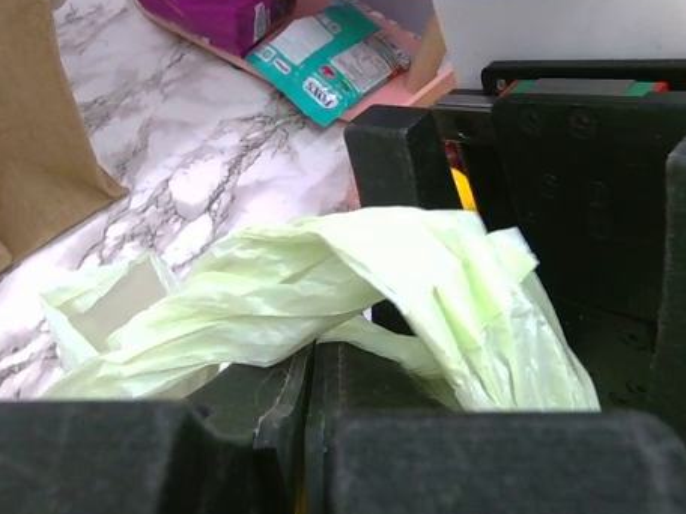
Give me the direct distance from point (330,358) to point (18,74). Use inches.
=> Around 16.3 in.
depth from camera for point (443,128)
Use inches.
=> Around 5.4 in.
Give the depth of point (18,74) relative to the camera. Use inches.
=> Around 16.3 in.
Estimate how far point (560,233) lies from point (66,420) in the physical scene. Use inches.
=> Around 4.2 in.
